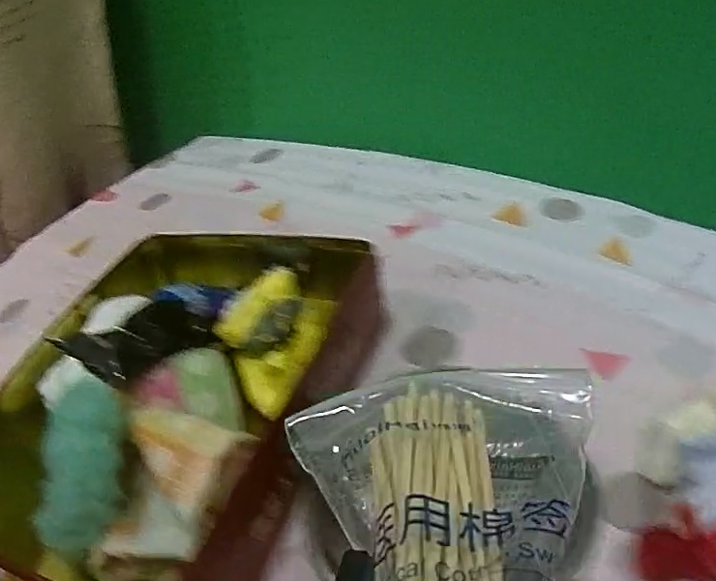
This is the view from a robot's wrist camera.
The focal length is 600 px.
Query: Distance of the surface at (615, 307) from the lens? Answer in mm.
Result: 334 millimeters
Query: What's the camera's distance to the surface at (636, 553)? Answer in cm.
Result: 21 centimeters
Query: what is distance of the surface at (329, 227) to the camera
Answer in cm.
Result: 46 centimeters
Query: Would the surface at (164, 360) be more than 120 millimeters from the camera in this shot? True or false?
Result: true
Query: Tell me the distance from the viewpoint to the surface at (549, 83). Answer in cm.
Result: 44 centimeters
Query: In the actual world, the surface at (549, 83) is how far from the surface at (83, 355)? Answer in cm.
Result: 38 centimeters
